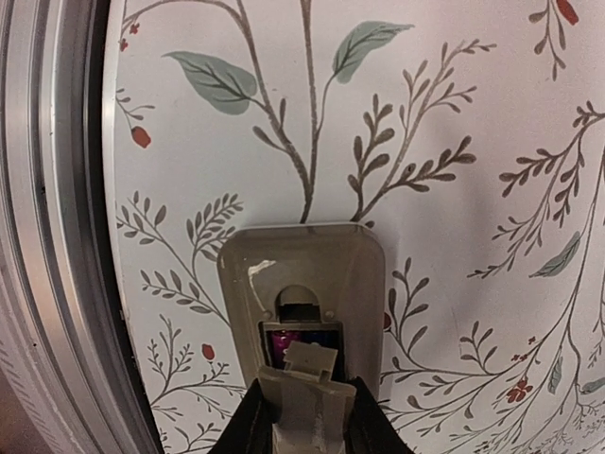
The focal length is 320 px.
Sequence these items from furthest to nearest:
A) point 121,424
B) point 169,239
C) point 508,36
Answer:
1. point 121,424
2. point 169,239
3. point 508,36

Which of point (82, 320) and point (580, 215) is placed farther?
point (82, 320)

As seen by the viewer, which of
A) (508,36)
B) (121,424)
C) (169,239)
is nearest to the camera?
(508,36)

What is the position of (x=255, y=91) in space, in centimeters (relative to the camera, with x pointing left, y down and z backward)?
(1.4, -4.0, -9.0)

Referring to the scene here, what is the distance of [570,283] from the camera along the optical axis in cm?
9.9

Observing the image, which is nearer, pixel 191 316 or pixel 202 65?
pixel 202 65

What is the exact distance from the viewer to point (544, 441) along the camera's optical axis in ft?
0.432

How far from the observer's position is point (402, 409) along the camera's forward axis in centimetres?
12.4

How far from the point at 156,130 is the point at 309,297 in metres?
0.072

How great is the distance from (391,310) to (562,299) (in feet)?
0.251

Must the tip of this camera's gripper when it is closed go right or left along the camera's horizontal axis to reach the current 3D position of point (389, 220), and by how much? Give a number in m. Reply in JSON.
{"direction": "right", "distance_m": 0.025}

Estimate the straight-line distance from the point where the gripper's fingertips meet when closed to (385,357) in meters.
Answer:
0.037

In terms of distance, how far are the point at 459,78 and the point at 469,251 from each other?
0.183ft

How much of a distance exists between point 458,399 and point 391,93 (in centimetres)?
13.1

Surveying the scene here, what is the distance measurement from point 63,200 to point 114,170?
35mm

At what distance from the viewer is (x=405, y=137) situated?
9.0 cm

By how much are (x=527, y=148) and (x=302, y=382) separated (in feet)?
0.323

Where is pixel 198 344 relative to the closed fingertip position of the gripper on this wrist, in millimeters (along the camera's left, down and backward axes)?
(45, -3, -28)

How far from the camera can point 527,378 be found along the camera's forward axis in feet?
0.378

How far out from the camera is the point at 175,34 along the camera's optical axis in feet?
0.280

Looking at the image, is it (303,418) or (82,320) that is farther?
(82,320)

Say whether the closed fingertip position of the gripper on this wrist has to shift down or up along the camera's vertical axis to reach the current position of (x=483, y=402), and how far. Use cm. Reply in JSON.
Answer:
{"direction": "down", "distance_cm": 3.2}

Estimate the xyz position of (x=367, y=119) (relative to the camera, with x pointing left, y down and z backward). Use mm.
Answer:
(-18, -31, -90)

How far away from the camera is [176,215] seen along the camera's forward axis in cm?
10.4

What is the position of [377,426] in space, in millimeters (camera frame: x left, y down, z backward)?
(-17, 47, -64)

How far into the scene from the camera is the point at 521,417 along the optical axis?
0.124 metres

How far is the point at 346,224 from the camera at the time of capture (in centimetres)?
9.2
